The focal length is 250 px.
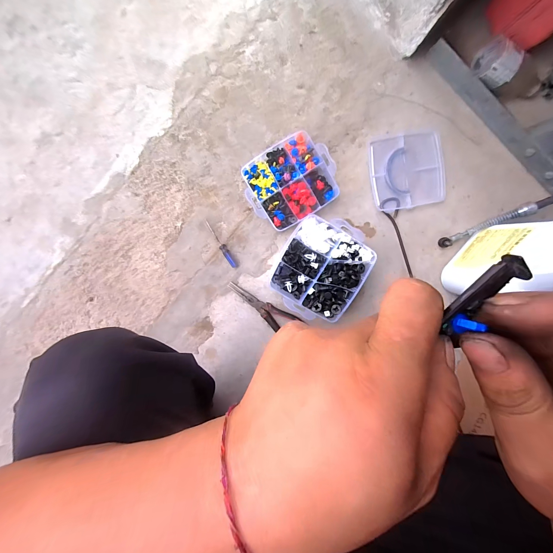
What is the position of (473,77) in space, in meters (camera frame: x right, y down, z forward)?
(0.380, -0.384, 0.489)

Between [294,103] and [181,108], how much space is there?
232 mm

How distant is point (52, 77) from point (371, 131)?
2.271 ft

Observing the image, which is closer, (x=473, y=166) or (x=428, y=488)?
(x=428, y=488)

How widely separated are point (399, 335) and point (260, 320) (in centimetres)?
49.4

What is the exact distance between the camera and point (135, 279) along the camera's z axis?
555mm

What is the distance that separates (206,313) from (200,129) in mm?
389

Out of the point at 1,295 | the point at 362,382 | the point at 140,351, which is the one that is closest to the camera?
the point at 362,382

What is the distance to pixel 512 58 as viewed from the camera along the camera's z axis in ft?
1.501

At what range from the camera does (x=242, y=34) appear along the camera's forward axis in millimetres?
499

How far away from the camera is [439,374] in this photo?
0.359 feet

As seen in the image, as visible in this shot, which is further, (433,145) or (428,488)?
(433,145)

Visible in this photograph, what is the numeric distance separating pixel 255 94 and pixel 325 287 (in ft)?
1.361

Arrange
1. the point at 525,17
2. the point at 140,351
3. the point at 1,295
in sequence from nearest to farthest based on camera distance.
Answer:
the point at 140,351
the point at 525,17
the point at 1,295

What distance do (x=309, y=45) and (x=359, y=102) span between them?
148 millimetres

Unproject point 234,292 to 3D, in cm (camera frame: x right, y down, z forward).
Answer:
(-9.5, 3.7, 57.3)

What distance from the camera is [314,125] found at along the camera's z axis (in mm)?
529

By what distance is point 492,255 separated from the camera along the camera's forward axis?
475mm

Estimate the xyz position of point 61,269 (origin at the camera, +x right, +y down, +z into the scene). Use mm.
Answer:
(-462, -15, 546)

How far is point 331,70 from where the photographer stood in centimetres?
51.2

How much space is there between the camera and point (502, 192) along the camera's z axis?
575mm

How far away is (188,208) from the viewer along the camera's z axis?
542 millimetres

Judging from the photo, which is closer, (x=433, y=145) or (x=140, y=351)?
(x=140, y=351)
